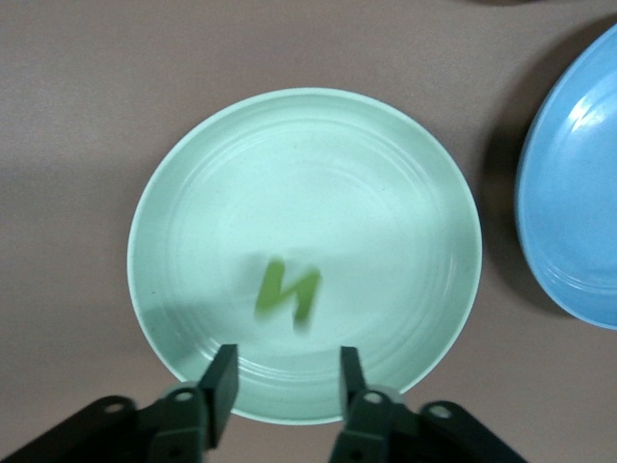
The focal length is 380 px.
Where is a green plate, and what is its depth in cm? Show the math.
Position in the image: (183, 193)
Endpoints: (158, 166), (452, 344)
Apparent size = sqrt((452 - 158)^2 + (344 - 166)^2) = 344 px
Physical size: about 19.8 cm
Distance from the camera = focal length * physical size / apparent size = 380 * 19.8 / 344 = 21.9 cm
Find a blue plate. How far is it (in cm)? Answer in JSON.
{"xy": [578, 193], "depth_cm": 23.6}
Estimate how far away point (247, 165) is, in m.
0.211
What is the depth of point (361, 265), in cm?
23.7
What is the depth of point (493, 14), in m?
0.210
